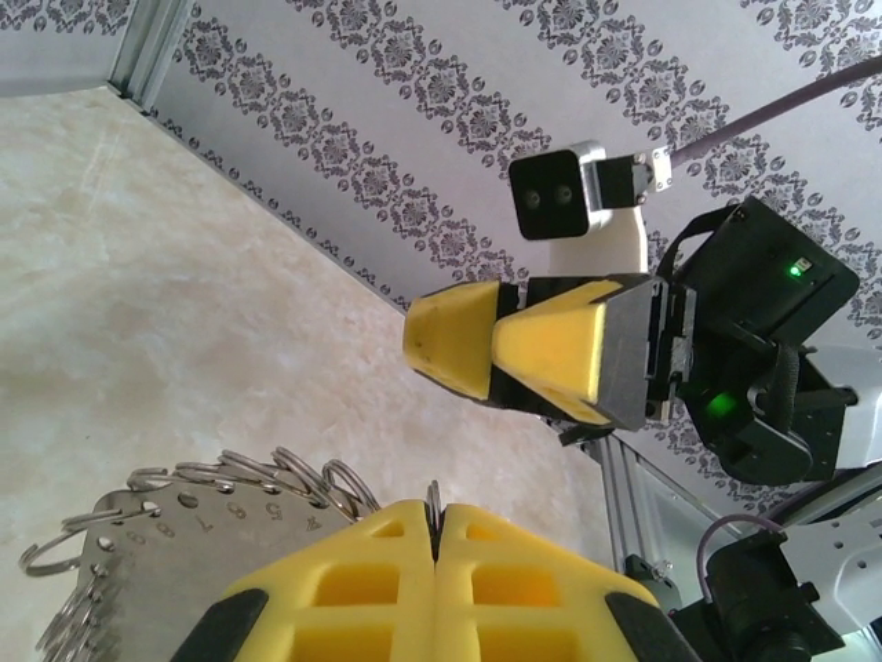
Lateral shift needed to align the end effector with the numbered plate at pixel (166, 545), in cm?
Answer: In the left-right direction, the numbered plate at pixel (166, 545) is displaced from the claw by 5.5 centimetres to the left.
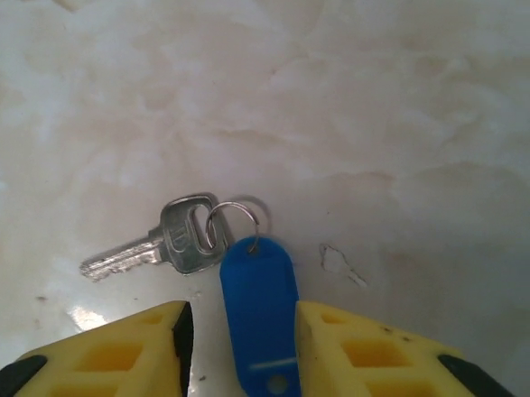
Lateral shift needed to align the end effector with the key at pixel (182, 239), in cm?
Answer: In the left-right direction, the key at pixel (182, 239) is displaced from the claw by 2.0 centimetres to the left.
